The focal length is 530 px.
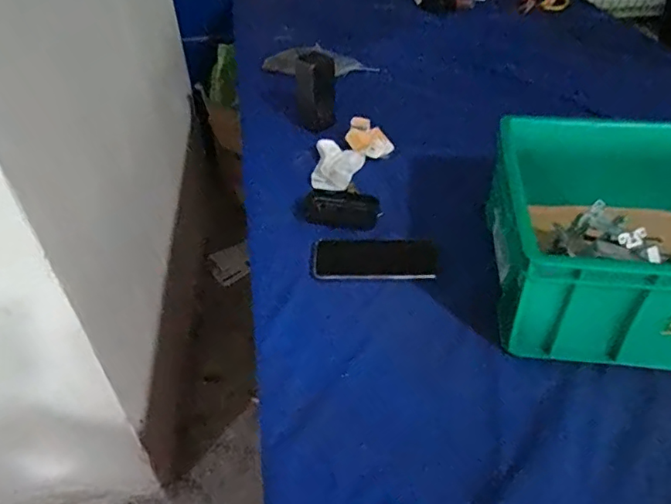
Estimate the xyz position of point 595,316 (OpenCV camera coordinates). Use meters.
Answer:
(0.265, 0.066, 0.545)

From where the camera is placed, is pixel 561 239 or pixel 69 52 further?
pixel 69 52

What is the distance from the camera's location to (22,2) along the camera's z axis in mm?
597

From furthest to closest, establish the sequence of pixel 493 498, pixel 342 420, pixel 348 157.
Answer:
1. pixel 348 157
2. pixel 342 420
3. pixel 493 498

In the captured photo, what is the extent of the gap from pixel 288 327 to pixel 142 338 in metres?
0.615

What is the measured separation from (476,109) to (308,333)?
30.60 inches

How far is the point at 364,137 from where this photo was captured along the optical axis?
35.91 inches

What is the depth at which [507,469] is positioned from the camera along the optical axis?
49.7 centimetres

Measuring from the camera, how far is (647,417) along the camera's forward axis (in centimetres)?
53.4

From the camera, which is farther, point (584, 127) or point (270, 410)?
point (584, 127)

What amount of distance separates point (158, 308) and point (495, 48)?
101.9 centimetres

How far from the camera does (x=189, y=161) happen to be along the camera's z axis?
1.675 meters

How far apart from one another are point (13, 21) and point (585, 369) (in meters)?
0.754

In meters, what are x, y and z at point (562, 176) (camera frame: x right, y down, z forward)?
(0.336, -0.112, 0.792)

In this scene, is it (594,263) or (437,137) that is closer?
(594,263)

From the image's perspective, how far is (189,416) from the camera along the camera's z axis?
1386mm

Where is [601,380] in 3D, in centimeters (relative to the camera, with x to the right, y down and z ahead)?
(28.1, 13.6, 56.5)

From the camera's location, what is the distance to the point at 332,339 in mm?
622

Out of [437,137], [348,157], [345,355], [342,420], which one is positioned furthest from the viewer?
[437,137]

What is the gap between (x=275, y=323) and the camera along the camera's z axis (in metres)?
0.644

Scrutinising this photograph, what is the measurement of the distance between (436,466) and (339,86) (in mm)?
816

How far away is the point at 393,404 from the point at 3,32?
614 millimetres

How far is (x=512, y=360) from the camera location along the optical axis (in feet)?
1.935
